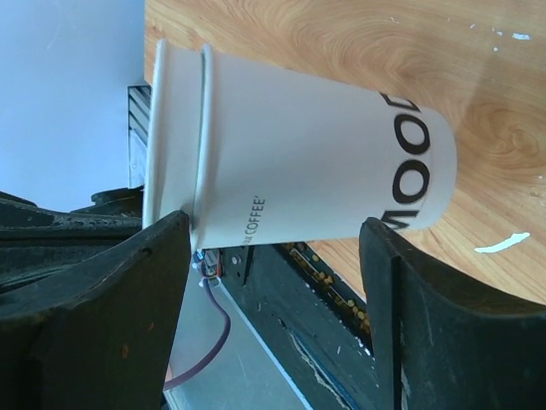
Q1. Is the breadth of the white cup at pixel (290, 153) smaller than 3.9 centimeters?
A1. No.

